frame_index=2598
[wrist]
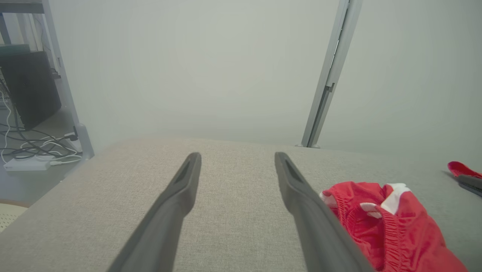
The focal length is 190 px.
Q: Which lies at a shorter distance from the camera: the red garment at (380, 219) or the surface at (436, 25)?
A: the red garment at (380, 219)
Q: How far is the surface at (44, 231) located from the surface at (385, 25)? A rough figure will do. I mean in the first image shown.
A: 0.84 m
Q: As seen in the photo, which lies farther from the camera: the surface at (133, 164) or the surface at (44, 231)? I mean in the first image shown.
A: the surface at (133, 164)
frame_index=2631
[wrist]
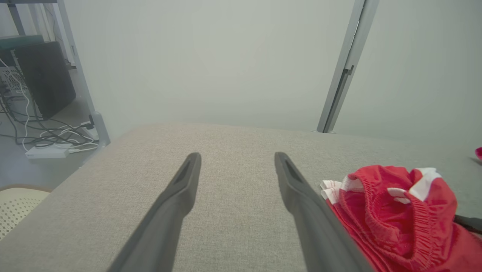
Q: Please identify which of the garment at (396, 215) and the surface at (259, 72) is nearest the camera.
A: the garment at (396, 215)
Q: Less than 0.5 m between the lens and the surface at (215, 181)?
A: yes
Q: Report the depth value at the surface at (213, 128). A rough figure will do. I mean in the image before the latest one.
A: 0.67 m
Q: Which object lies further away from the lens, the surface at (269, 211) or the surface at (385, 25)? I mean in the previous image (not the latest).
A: the surface at (385, 25)
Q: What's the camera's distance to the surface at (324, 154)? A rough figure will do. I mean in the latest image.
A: 0.37 m
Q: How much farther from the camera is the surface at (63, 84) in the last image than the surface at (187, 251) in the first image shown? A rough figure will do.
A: 1.29 m
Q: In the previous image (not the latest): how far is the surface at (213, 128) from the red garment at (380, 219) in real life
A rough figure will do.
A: 0.54 m
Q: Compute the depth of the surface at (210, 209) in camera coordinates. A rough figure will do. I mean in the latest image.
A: 0.25 m
